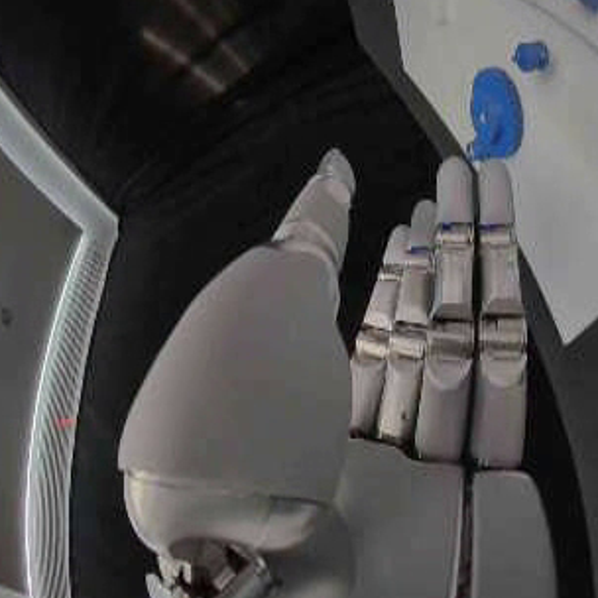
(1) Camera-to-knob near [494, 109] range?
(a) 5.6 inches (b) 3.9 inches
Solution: a
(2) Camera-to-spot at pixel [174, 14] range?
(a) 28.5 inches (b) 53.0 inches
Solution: a
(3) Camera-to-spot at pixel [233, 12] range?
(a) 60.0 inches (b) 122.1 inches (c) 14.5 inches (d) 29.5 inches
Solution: d
